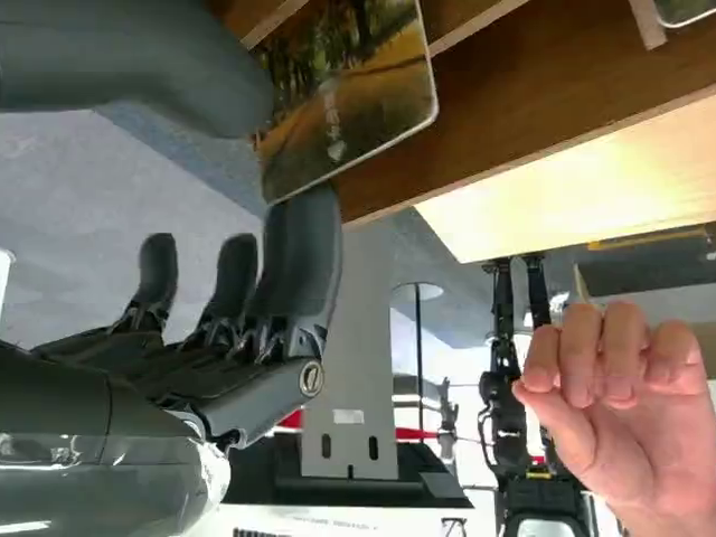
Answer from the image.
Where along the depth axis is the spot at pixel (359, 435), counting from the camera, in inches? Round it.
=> I'd say 41 in.
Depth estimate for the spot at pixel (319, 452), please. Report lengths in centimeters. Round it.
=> I'd estimate 103 cm.
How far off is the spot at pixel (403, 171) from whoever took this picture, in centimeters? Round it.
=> Approximately 14 cm.
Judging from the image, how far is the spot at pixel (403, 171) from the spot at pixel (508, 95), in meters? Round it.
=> roughly 0.03 m
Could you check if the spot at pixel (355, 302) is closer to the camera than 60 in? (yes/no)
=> Yes
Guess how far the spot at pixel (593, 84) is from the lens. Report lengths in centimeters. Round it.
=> Around 11 cm.
